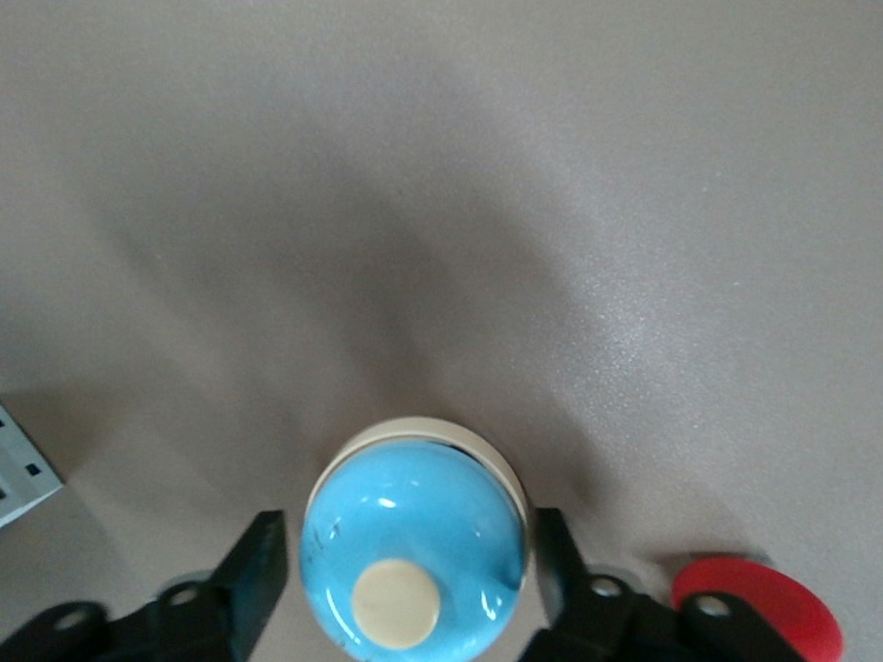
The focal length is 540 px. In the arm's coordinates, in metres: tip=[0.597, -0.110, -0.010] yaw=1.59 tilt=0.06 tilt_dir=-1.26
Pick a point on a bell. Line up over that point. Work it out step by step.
Bell: at (414, 531)
Spot straight below the gripper: (409, 527)
Error right in the image ≈ 0.006 m
Error up in the image ≈ 0.021 m
Image right, in the arm's axes = (cos(yaw), sin(yaw)) = (cos(1.59), sin(1.59)) = (-0.019, 1.000)
Image up, in the arm's axes = (-sin(yaw), cos(yaw)) = (-1.000, -0.019)
Move = error right * image right + error up * image up = 0.006 * (-0.019, 1.000) + 0.021 * (-1.000, -0.019) = (-0.021, 0.006) m
New position = tip + move = (0.597, -0.110) + (-0.021, 0.006) = (0.576, -0.104) m
Length of the move = sqrt((-0.021)^2 + 0.006^2) = 0.022 m
Lined up to begin with (within 0.02 m)? 0.022 >= 0.02, so no
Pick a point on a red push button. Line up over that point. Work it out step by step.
Red push button: at (784, 603)
Spot straight below the gripper: (409, 527)
Error right in the image ≈ 0.097 m
Error up in the image ≈ -0.005 m
Image right, in the arm's axes = (cos(yaw), sin(yaw)) = (cos(1.59), sin(1.59)) = (-0.019, 1.000)
Image up, in the arm's axes = (-sin(yaw), cos(yaw)) = (-1.000, -0.019)
Move = error right * image right + error up * image up = 0.097 * (-0.019, 1.000) + (-0.005) * (-1.000, -0.019) = (0.003, 0.097) m
New position = tip + move = (0.597, -0.110) + (0.003, 0.097) = (0.600, -0.013) m
Length of the move = sqrt(0.003^2 + 0.097^2) = 0.097 m
Lined up to begin with (within 0.02 m)? 0.097 >= 0.02, so no
